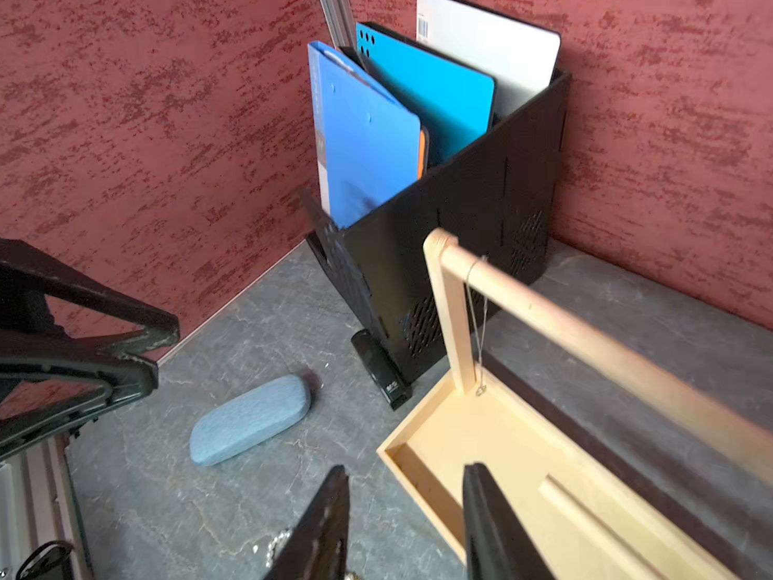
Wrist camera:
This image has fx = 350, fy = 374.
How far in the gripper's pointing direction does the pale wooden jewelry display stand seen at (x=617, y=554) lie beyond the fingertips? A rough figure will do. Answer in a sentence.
Projected onto the approach axis, the distance from the fingertips to the pale wooden jewelry display stand seen at (x=617, y=554) comes to 0.06 metres.

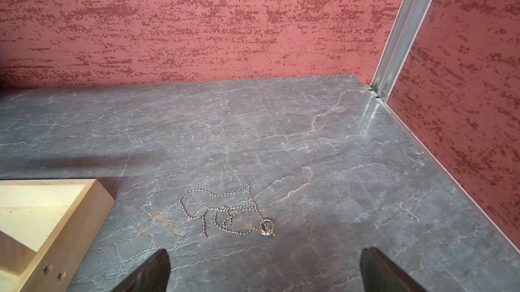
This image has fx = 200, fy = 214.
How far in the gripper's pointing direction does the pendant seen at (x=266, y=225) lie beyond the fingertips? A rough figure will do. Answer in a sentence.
Projected onto the approach axis, the distance from the fingertips to the pendant seen at (x=266, y=225) comes to 0.09 metres.

